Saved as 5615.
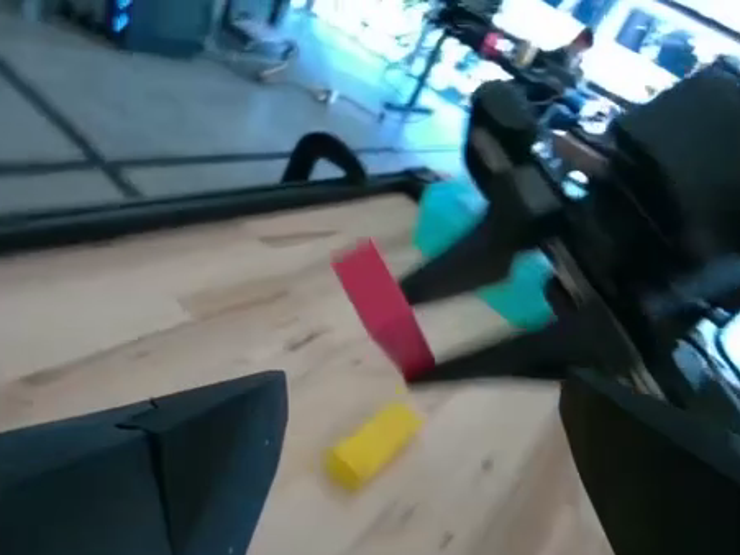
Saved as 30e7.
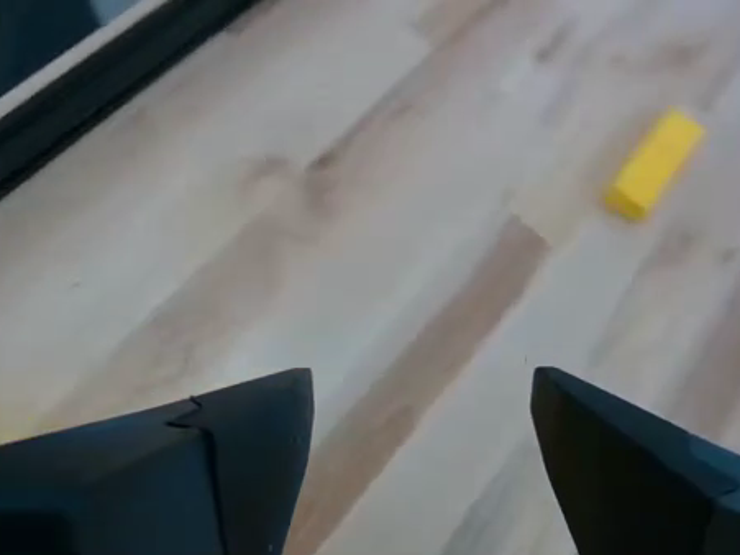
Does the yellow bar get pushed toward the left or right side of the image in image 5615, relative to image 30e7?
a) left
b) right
a) left
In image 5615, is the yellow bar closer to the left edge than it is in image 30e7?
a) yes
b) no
a) yes
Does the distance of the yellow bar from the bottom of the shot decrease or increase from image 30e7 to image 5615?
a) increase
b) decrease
b) decrease
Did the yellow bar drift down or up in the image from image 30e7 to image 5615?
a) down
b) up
a) down
